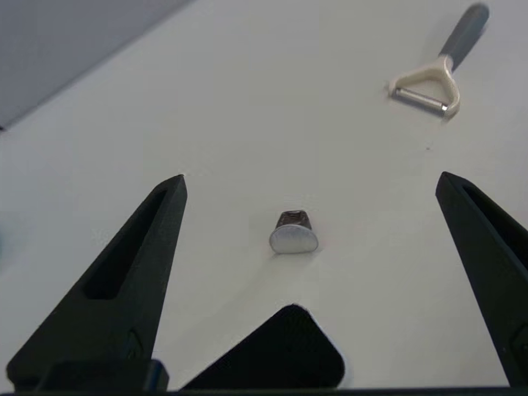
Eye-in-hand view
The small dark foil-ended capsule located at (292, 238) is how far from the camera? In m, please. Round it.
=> The camera is 0.26 metres from the small dark foil-ended capsule located at (292, 238).
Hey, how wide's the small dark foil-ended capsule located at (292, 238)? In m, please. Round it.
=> About 0.03 metres.
